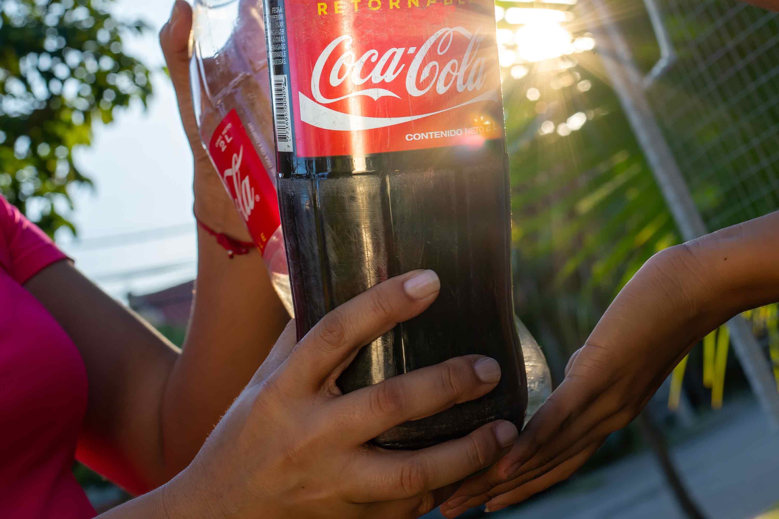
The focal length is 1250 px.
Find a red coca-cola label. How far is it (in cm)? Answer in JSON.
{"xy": [393, 68], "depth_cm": 55.3}
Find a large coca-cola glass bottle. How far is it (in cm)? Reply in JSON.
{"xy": [391, 96], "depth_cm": 55.3}
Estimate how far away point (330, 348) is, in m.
0.525
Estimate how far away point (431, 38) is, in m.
0.558
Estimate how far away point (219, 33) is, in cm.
77.8
